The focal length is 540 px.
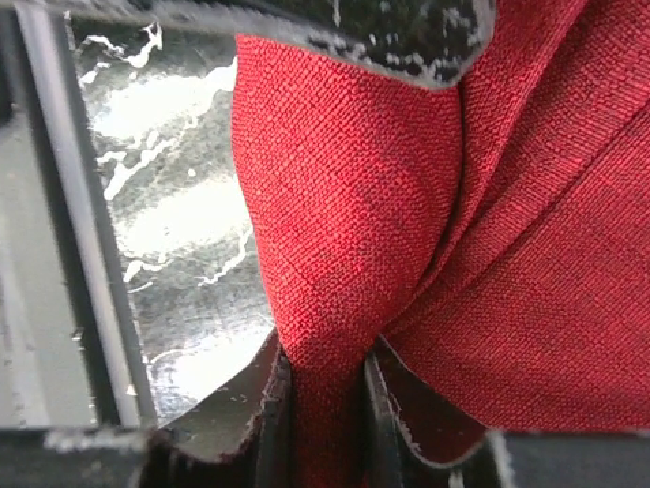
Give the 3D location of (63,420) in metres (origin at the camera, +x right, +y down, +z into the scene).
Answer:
(-0.125, 0.084, 0.252)

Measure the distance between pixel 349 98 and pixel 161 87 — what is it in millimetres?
117

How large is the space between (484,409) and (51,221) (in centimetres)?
20.8

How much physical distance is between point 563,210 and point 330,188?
1.96 inches

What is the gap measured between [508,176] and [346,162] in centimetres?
3.7

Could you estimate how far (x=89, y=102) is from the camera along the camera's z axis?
22.1 cm

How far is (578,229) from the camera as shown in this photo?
0.11m

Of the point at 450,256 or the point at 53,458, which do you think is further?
the point at 450,256

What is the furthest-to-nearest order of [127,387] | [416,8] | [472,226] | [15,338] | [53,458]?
[15,338]
[127,387]
[472,226]
[416,8]
[53,458]

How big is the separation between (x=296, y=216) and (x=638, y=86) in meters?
0.07

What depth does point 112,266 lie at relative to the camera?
8.80 inches

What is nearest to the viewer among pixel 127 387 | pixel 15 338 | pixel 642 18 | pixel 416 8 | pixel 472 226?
pixel 416 8

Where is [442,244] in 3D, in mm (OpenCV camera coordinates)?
(26, 0, 119)

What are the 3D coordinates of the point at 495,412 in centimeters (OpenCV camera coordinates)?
(4.1, 4.0, 12.4)

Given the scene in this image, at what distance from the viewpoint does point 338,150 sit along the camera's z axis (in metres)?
0.10

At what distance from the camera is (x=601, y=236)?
10.8cm

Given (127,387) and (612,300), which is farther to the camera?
(127,387)

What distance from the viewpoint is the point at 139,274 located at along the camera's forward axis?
21.1 centimetres

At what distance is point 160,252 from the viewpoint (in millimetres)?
203

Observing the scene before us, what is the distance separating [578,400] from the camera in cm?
11.4

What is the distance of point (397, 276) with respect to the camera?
0.11 m

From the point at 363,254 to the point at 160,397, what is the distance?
14.4 cm

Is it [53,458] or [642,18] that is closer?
[53,458]
